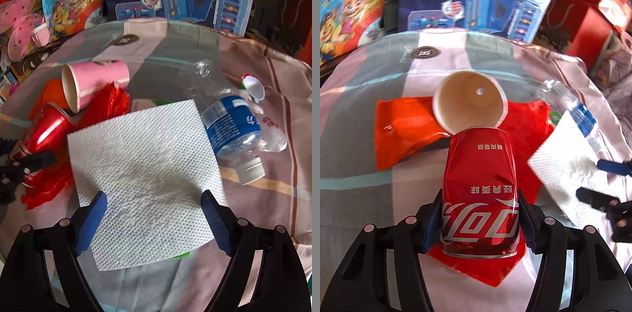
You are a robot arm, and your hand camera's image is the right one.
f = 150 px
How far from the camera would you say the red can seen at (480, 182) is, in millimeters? I'd say 93 mm.
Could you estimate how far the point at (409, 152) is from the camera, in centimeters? Somewhere near 13.3 cm.
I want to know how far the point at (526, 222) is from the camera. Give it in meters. It's 0.082 m away.
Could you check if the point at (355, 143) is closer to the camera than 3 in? No
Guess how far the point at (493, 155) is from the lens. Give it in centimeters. It's about 10.0 cm away.
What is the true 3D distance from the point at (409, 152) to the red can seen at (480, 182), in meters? I'd say 0.081 m.
